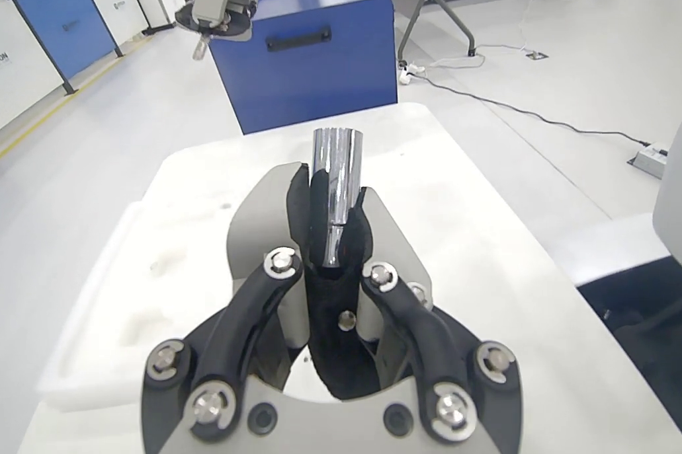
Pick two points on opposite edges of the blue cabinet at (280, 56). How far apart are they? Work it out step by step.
Actual span ≈ 40.1 cm
Opposite edges: (218, 70), (394, 32)
Span in the image = √((394 - 218)² + (70 - 32)²) = 180 px
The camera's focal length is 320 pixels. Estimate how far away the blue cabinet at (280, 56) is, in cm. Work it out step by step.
Depth = focal length × actual span / span in the image = 320 × 40.1 / 180 = 71.3 cm
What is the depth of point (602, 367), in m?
0.262
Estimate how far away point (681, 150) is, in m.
0.286
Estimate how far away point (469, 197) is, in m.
0.455
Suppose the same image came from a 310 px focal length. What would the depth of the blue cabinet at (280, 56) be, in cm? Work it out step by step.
Depth = focal length × actual span / span in the image = 310 × 40.1 / 180 = 69.1 cm
